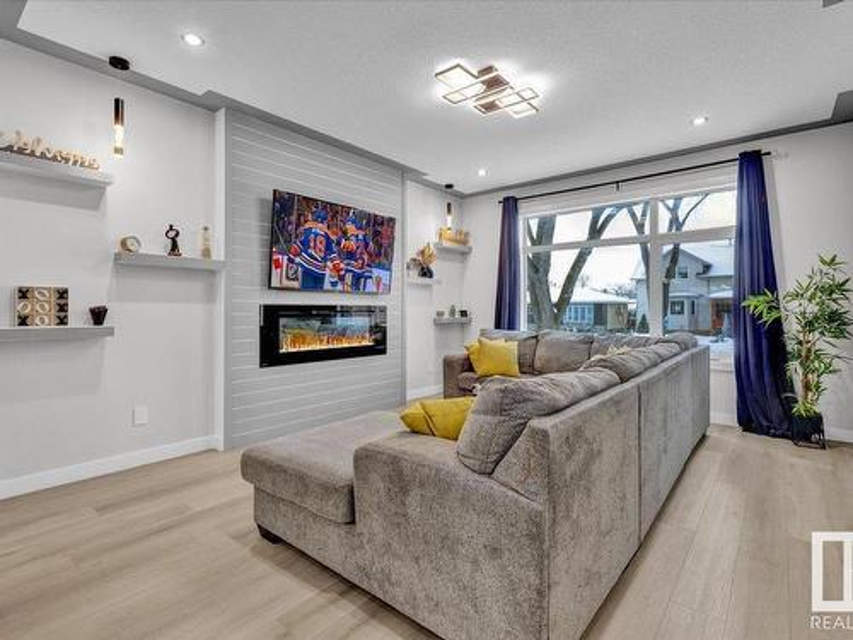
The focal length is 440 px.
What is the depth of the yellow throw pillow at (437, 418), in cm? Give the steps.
Edges: (399, 414), (471, 409)
Physical size ≈ 28.7 cm
Size in pixels = √((471 − 399)² + (414 − 409)²) = 72 px
Depth = focal length × physical size / size in pixels = 440 × 28.7 / 72 = 175.4 cm
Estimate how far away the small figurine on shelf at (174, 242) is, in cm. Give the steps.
Edges: (171, 223), (174, 256)
Physical size ≈ 24.5 cm
Size in pixels = √((174 − 171)² + (256 − 223)²) = 33 px
Depth = focal length × physical size / size in pixels = 440 × 24.5 / 33 = 326.7 cm
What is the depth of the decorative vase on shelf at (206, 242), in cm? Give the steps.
Edges: (206, 225), (206, 258)
Physical size ≈ 26.1 cm
Size in pixels = 258 − 225 = 33 px
Depth = focal length × physical size / size in pixels = 440 × 26.1 / 33 = 348.0 cm
